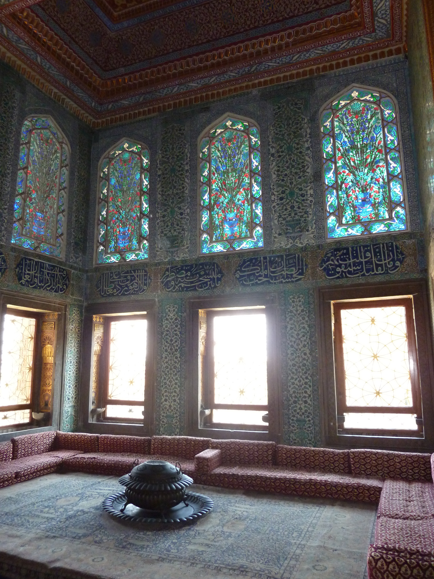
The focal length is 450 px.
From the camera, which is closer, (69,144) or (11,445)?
(11,445)

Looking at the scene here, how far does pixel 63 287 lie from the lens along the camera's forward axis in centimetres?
613

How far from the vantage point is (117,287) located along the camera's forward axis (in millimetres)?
6355

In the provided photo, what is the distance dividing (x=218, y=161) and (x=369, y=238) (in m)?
2.37

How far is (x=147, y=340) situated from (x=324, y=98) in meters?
3.91

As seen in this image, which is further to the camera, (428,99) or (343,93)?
(343,93)

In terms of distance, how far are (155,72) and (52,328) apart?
153 inches

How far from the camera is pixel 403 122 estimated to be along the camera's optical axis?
5.32 meters

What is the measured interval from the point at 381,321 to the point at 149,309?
2.95 m

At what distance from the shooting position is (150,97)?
6.64 meters

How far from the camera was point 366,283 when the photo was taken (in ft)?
16.7

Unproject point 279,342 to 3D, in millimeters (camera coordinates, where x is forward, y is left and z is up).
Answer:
(5402, -749, -631)

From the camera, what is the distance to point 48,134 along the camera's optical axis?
6223mm

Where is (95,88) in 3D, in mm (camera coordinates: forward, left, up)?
(6707, 1811, 2995)

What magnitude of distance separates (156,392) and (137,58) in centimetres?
469

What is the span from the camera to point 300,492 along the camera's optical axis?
427 cm

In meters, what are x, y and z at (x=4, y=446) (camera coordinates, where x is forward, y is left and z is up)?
(4.95, 2.34, -1.72)

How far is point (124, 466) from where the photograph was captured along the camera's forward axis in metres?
4.97

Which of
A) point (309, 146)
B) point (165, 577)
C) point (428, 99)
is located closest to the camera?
point (165, 577)

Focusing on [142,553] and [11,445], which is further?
[11,445]

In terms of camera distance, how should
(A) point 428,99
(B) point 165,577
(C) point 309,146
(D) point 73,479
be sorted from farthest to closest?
(C) point 309,146
(D) point 73,479
(A) point 428,99
(B) point 165,577

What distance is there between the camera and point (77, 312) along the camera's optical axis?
20.8 ft

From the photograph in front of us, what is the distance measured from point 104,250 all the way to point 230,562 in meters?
4.73
